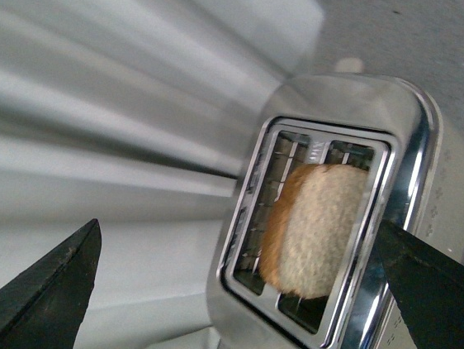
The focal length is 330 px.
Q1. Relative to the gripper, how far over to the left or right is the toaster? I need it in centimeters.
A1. right: 11.2

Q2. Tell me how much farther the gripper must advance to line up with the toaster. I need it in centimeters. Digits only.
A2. 13.1

